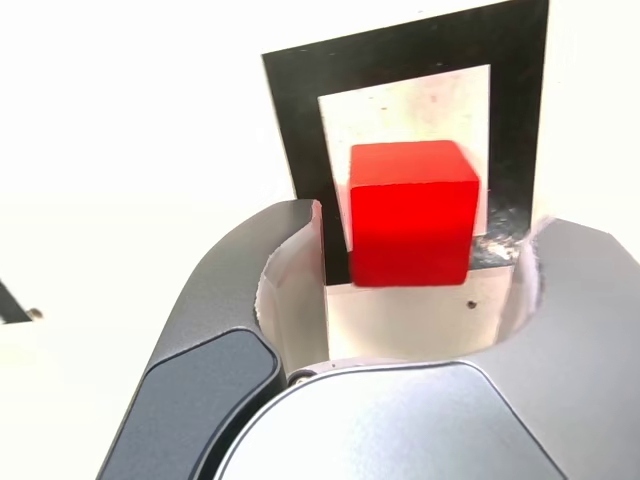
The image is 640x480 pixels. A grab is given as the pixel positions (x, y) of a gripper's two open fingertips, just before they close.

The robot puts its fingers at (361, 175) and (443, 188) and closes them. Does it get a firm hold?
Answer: No

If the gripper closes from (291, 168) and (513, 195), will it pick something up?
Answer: Yes

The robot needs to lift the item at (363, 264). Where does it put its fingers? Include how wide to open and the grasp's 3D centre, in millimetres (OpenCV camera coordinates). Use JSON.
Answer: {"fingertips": [[323, 203], [482, 197]], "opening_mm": 62, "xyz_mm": [33, -16, 154]}

